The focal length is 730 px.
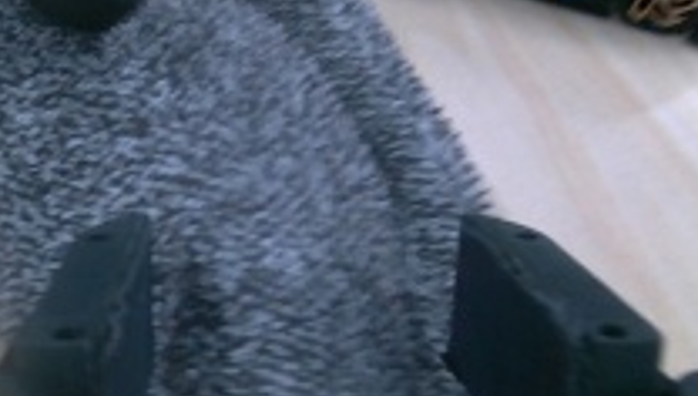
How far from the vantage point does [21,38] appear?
160mm

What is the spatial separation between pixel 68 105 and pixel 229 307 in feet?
0.223

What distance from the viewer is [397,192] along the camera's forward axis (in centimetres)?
15.5

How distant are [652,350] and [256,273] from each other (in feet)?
0.233

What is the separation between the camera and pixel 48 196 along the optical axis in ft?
0.464

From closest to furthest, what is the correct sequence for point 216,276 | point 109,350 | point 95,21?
point 109,350, point 95,21, point 216,276

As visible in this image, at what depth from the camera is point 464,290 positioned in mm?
100

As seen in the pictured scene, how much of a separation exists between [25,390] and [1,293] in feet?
0.207

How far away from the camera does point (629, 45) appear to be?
203 mm

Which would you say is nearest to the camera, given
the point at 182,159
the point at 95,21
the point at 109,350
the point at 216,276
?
the point at 109,350

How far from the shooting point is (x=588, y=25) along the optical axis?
20.5cm

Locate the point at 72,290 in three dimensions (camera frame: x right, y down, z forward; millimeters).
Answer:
(-31, 10, 77)

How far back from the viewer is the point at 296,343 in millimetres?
118

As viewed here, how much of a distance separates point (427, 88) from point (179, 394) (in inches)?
4.14

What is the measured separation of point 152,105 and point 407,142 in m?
0.057

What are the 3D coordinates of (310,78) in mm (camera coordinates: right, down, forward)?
(-10, -28, 174)

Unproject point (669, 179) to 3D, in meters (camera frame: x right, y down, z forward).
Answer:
(0.073, -0.004, 0.180)

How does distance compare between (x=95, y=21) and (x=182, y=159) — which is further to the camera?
(x=182, y=159)

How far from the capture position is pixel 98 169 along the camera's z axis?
0.149 meters

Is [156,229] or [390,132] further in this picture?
[390,132]

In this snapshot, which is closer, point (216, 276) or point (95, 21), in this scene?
point (95, 21)

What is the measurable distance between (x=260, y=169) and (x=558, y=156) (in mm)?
72

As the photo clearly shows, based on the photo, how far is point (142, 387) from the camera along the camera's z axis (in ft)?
0.276
